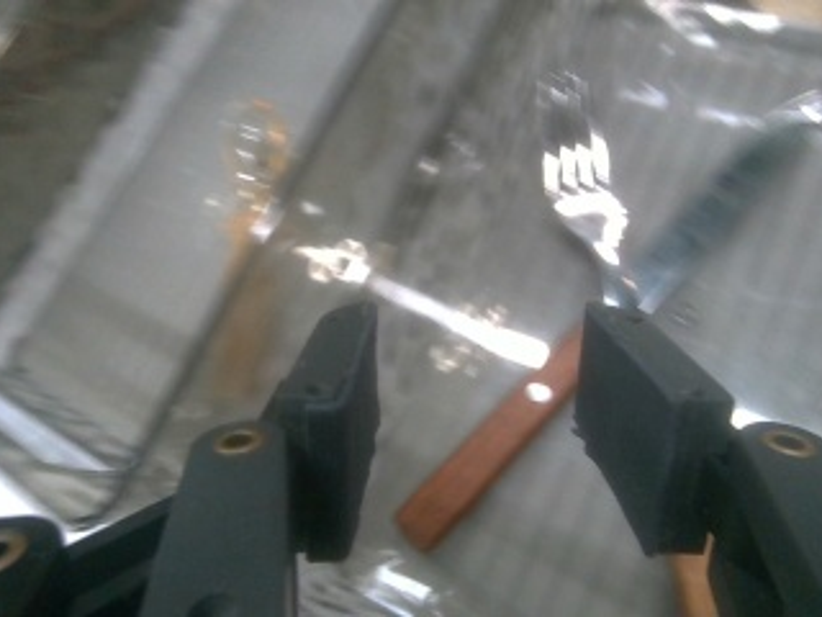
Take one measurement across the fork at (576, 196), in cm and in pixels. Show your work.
Physical size ≈ 2.1 cm
Opposite edges: (554, 203), (608, 187)
Apparent size = √((608 − 554)² + (203 − 187)²) = 56 px
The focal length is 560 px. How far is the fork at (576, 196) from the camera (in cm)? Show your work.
Distance = focal length × physical size ÷ apparent size = 560 × 2.1 ÷ 56 = 21.0 cm
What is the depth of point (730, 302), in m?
0.18
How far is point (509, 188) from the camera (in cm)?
22.0
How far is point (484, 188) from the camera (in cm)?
22.2
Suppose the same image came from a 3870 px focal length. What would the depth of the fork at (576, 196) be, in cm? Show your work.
Distance = focal length × physical size ÷ apparent size = 3870 × 2.1 ÷ 56 = 145.1 cm
